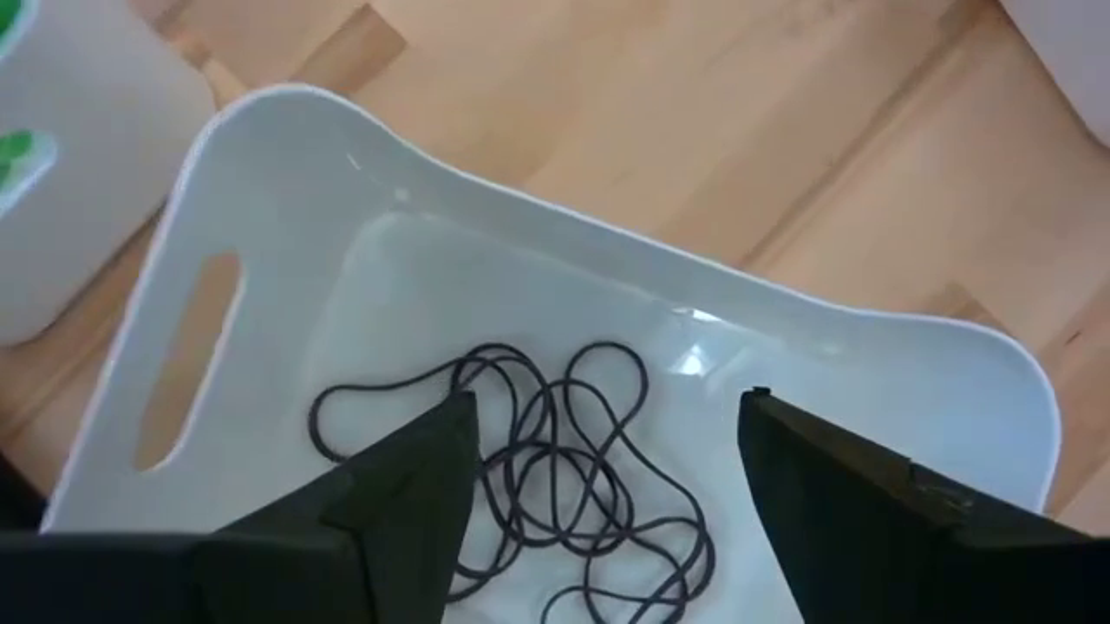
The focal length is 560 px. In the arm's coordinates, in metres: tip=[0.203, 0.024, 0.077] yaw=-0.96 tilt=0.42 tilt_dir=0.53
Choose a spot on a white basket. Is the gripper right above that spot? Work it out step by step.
White basket: at (410, 260)
Going straight down, the gripper lands at: (581, 390)
Error right in the image ≈ -0.060 m
Error up in the image ≈ 0.045 m
Image right, in the arm's axes = (cos(yaw), sin(yaw)) = (cos(-0.96), sin(-0.96)) = (0.574, -0.819)
Image up, in the arm's axes = (-sin(yaw), cos(yaw)) = (0.819, 0.574)
Move = error right · image right + error up · image up = -0.060 · (0.574, -0.819) + 0.045 · (0.819, 0.574) = (0.002, 0.075) m
Goal = tip + move = (0.203, 0.024) + (0.002, 0.075) = (0.205, 0.099) m
Distance to move = √(0.002² + 0.075²) = 0.075 m
Lined up (within 0.02 m)? 0.075 ≥ 0.02, so no
